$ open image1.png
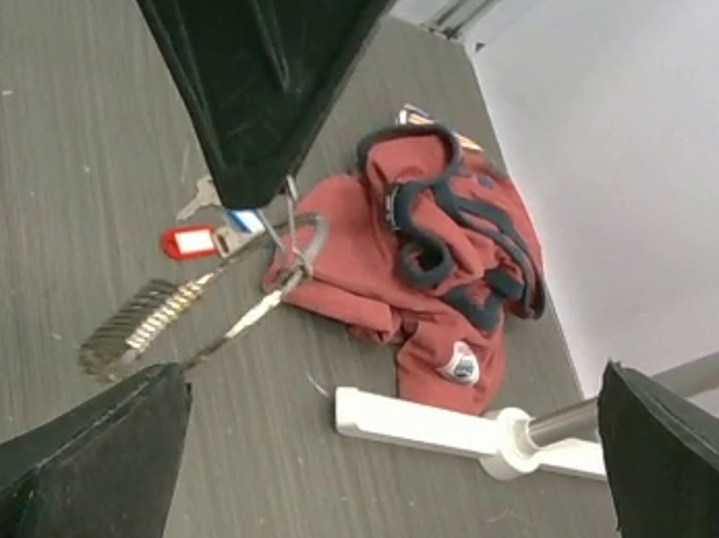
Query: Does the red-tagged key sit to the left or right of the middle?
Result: left
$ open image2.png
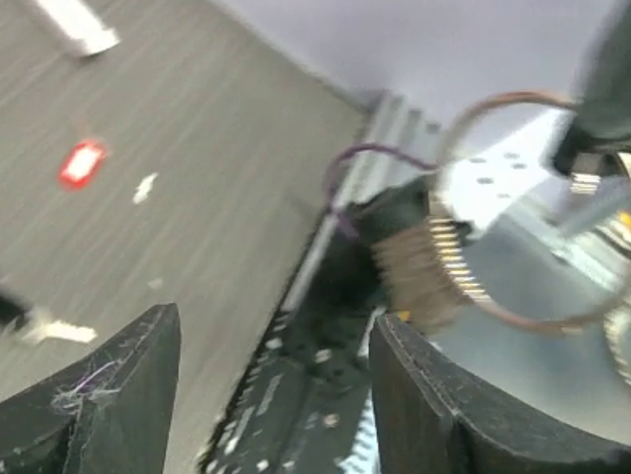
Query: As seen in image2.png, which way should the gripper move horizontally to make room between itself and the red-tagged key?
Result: right
